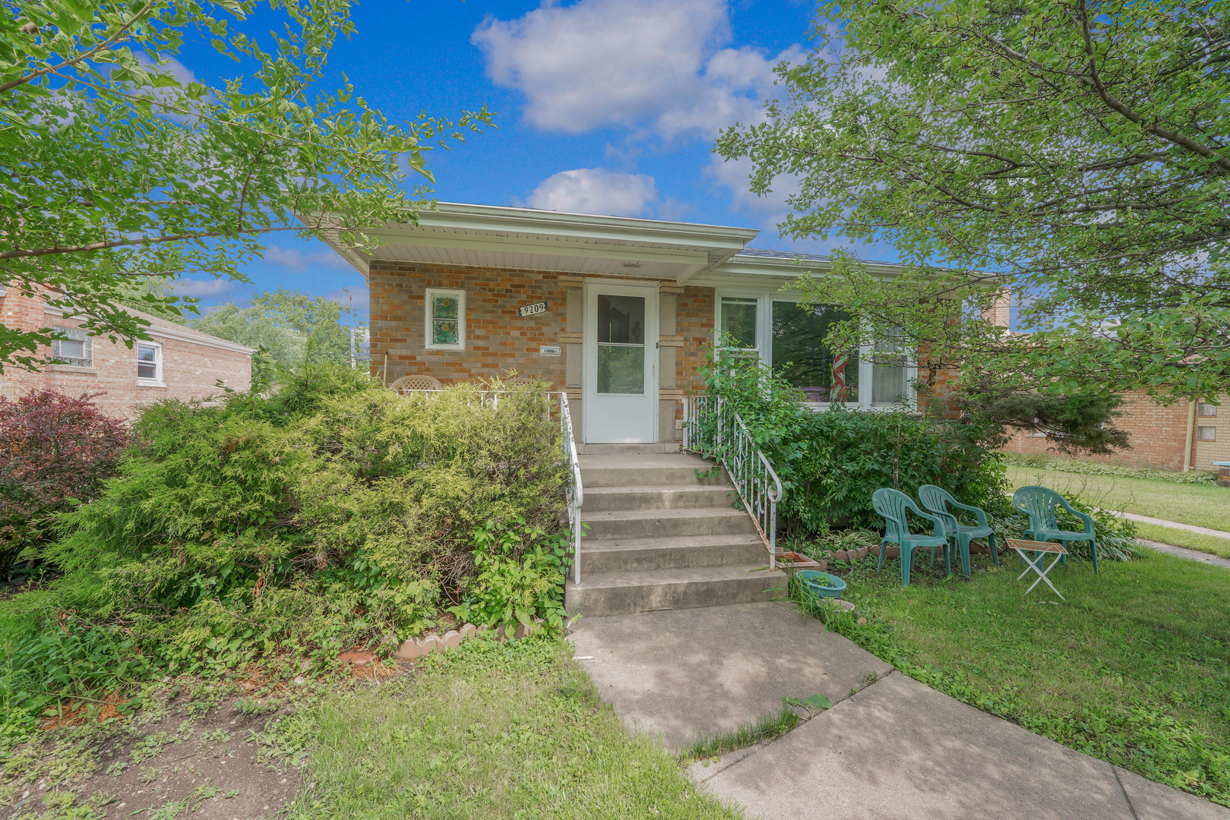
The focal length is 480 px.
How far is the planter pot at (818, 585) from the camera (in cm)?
396.3
